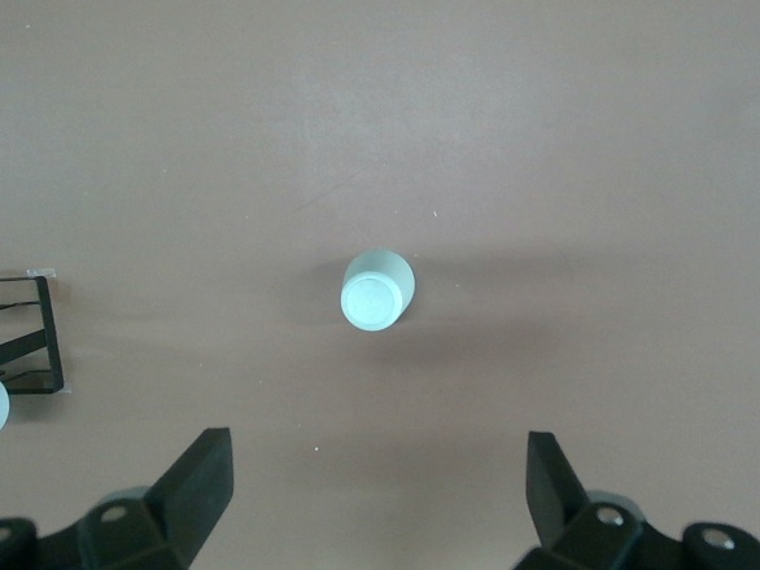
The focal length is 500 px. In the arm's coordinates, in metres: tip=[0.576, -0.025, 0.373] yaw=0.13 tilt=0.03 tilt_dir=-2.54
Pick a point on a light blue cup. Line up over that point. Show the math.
Light blue cup: pixel (379, 281)
Spot straight below the gripper: (412, 273)
Offset right in the picture ≈ -0.029 m
Offset up in the picture ≈ 0.005 m
Picture right, in the arm's axes = (cos(yaw), sin(yaw)) = (cos(0.13), sin(0.13)) = (0.992, 0.130)
Picture up, in the arm's axes = (-sin(yaw), cos(yaw)) = (-0.130, 0.992)
Move = offset right * picture right + offset up * picture up = -0.029 * (0.992, 0.130) + 0.005 * (-0.130, 0.992) = (-0.029, 0.001) m
Target = tip + move = (0.576, -0.025) + (-0.029, 0.001) = (0.547, -0.024) m
Length of the move = sqrt((-0.029)^2 + 0.001^2) = 0.029 m
Lined up to begin with (within 0.02 m)? 0.029 >= 0.02, so no
